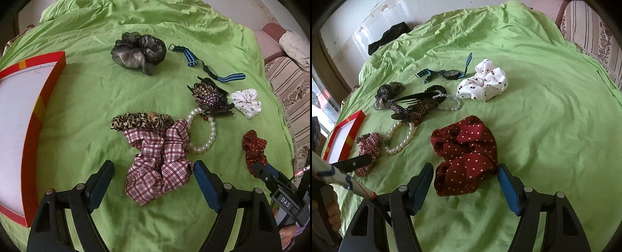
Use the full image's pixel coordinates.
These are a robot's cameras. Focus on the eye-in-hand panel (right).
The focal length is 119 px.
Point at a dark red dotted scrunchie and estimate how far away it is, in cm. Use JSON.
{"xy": [465, 153], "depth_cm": 12.0}
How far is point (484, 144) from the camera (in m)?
0.119
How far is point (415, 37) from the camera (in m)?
0.356
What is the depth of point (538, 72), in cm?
19.6
